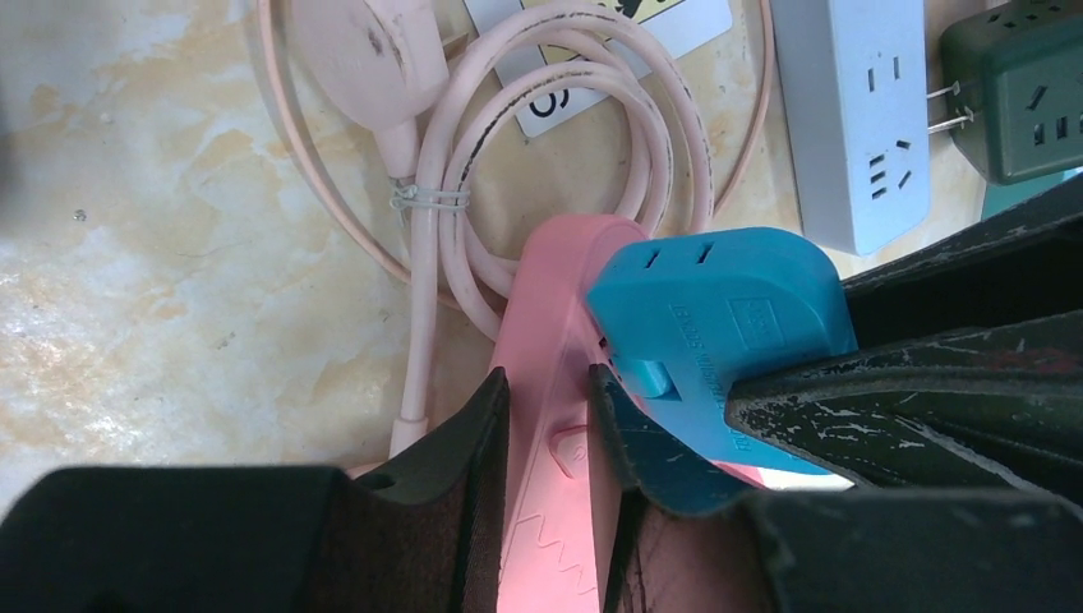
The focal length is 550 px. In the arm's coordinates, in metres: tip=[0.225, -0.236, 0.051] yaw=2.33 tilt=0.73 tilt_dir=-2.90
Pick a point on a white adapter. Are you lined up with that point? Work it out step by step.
White adapter: pixel (851, 41)
Where the gripper would land if it went straight down: (550, 378)
Error right in the image ≈ 0.113 m
Error up in the image ≈ 0.096 m
Image right, in the arm's axes = (cos(yaw), sin(yaw)) = (cos(2.33), sin(2.33)) = (-0.688, 0.725)
Image up, in the arm's axes = (-sin(yaw), cos(yaw)) = (-0.725, -0.688)
Move = error right × image right + error up × image up = 0.113 × (-0.688, 0.725) + 0.096 × (-0.725, -0.688) = (-0.147, 0.016) m
Target = tip + move = (0.225, -0.236) + (-0.147, 0.016) = (0.078, -0.220) m
Length of the move = √((-0.147)² + 0.016²) = 0.148 m
Lined up (within 0.02 m)? 0.148 ≥ 0.02, so no
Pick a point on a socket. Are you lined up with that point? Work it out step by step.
Socket: pixel (1013, 47)
Where the gripper would land if it went straight down: (550, 378)
Error right in the image ≈ 0.179 m
Error up in the image ≈ 0.097 m
Image right, in the arm's axes = (cos(yaw), sin(yaw)) = (cos(2.33), sin(2.33)) = (-0.688, 0.725)
Image up, in the arm's axes = (-sin(yaw), cos(yaw)) = (-0.725, -0.688)
Move = error right × image right + error up × image up = 0.179 × (-0.688, 0.725) + 0.097 × (-0.725, -0.688) = (-0.193, 0.063) m
Target = tip + move = (0.225, -0.236) + (-0.193, 0.063) = (0.032, -0.173) m
Length of the move = √((-0.193)² + 0.063²) = 0.203 m
Lined up (within 0.02 m)? 0.203 ≥ 0.02, so no
